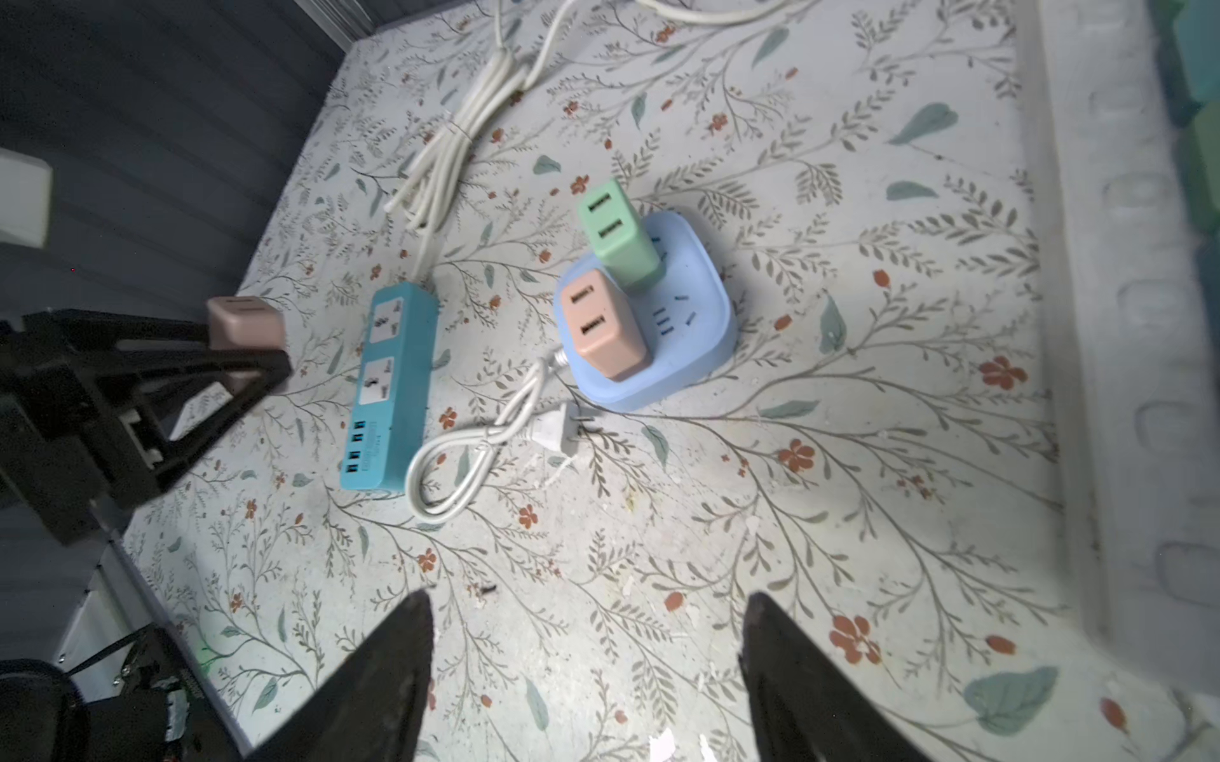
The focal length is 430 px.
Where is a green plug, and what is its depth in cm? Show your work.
Location: (624, 249)
Edges: (595, 252), (642, 226)
Span in the image = sqrt((642 - 595)^2 + (252 - 226)^2) = 54 px
Actual span ≈ 2.6 cm
Distance = focal length * actual span / span in the image = 430 * 2.6 / 54 = 20.7 cm
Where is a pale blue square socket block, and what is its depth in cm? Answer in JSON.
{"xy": [684, 310], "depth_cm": 23.4}
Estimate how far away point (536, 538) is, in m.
0.27
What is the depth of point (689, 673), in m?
0.21
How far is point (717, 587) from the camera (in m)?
0.21
